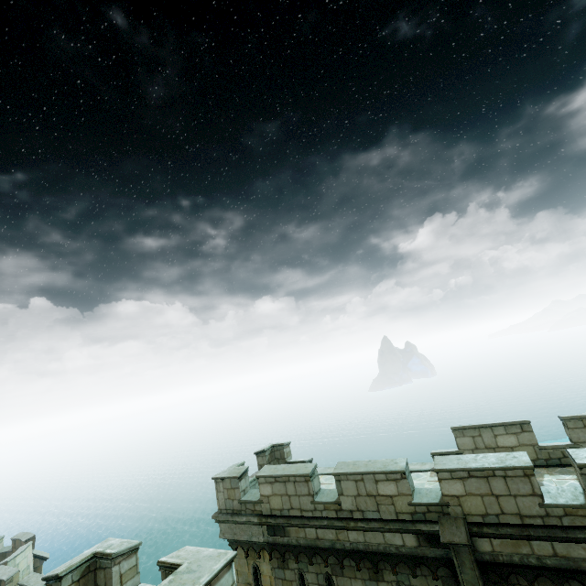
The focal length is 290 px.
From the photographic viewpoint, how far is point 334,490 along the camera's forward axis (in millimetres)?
9523

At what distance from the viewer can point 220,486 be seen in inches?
440

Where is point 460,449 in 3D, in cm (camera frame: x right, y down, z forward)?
(597, 557, 1046)

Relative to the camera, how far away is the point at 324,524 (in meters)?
8.94

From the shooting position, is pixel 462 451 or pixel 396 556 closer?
pixel 396 556

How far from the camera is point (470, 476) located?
746cm

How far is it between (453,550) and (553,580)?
1999 millimetres

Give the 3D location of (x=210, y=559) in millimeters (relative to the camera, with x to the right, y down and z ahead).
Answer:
(-1477, 4758, 5223)

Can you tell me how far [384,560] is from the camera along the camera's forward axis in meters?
8.30

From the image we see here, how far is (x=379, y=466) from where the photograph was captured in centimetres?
868

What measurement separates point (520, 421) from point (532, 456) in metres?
1.06

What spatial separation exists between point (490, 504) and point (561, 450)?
4079 millimetres

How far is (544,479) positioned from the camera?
857 centimetres

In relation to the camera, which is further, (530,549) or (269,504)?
(269,504)

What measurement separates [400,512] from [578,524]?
382 cm

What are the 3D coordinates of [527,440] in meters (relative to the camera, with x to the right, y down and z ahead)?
(7.68, 4.83, 9.58)

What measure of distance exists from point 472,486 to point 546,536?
4.97 feet

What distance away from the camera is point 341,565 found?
8.85 metres

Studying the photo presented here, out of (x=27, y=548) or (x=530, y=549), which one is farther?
(x=27, y=548)

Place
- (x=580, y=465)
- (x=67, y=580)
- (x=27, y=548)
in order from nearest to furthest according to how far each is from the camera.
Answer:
(x=67, y=580)
(x=580, y=465)
(x=27, y=548)

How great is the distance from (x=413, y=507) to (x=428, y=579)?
1821mm

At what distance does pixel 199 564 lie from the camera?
202 inches

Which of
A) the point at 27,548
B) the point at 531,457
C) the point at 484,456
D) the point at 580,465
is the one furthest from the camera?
the point at 27,548
